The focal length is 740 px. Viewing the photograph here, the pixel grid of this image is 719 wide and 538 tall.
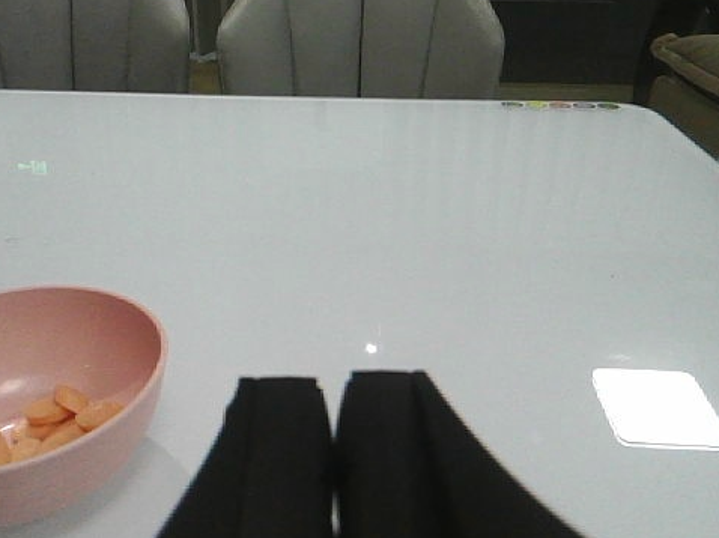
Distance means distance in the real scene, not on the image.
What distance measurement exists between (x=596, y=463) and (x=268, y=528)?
0.326 metres

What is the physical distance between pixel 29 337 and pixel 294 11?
0.999 meters

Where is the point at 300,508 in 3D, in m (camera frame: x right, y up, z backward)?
(-0.006, -0.026, -0.081)

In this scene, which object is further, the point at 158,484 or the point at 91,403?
the point at 91,403

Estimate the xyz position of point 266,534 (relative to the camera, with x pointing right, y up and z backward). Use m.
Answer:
(-0.010, -0.027, -0.078)

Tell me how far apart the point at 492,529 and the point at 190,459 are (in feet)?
0.991

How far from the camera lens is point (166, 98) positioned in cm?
88.0

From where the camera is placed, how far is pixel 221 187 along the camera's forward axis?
0.648m

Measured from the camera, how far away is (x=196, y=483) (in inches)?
3.41

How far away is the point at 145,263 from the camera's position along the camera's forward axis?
522 mm

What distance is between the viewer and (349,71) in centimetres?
131.3

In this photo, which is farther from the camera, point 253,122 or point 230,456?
point 253,122

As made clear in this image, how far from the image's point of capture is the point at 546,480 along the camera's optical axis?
36.1cm

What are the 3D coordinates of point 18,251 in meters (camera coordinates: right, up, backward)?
(-0.249, 0.012, -0.530)

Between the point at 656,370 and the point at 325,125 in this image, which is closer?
the point at 656,370

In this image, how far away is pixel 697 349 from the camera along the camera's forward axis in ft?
1.519

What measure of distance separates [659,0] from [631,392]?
1948mm

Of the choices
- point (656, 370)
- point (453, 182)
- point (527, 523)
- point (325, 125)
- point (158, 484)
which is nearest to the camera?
point (527, 523)

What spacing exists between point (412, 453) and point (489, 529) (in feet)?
0.053

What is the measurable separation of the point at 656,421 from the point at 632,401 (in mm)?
17

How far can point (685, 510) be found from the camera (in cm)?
35.1

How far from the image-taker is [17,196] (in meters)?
0.616

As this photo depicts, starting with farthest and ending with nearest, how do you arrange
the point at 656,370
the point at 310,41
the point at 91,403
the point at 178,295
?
1. the point at 310,41
2. the point at 178,295
3. the point at 656,370
4. the point at 91,403
